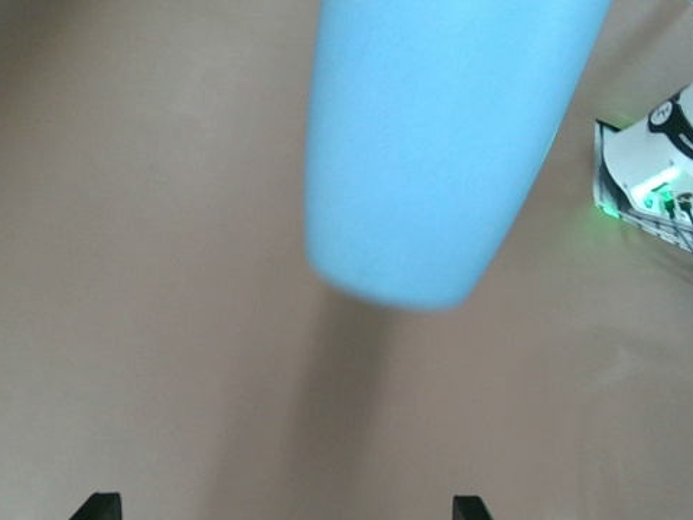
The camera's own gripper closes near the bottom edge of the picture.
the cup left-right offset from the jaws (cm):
right by 5
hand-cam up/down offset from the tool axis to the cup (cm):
up by 12
